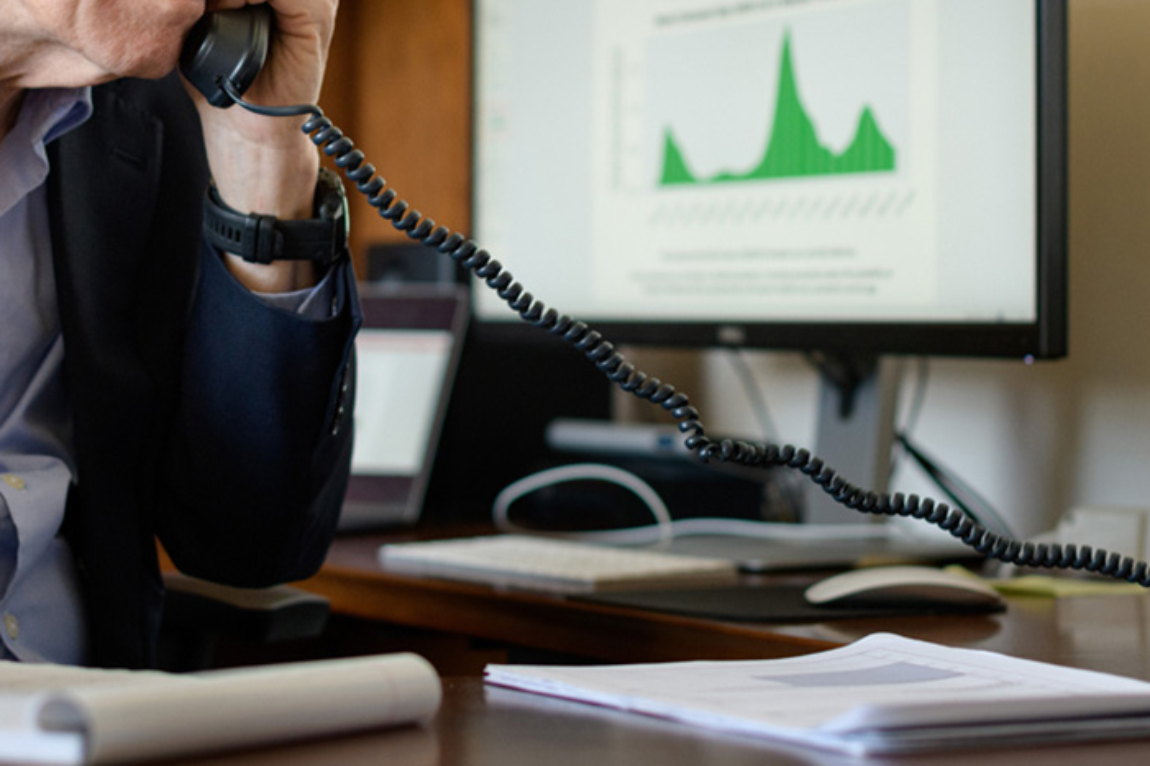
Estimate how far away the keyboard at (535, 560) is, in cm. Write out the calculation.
Edge pixels: (380, 546), (729, 583)
Physical size: about 26.5 cm
Size in the image = sqrt((729 - 380)^2 + (583 - 546)^2) = 351 px
Focal length: about 1870 px
Distance = focal length * physical size / size in the image = 1870 * 26.5 / 351 = 141.2 cm
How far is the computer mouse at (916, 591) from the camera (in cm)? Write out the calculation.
Edge pixels: (804, 593), (1004, 598)
Physical size: about 13.2 cm
Size in the image = sqrt((1004 - 804)^2 + (598 - 593)^2) = 200 px
Distance = focal length * physical size / size in the image = 1870 * 13.2 / 200 = 123.4 cm
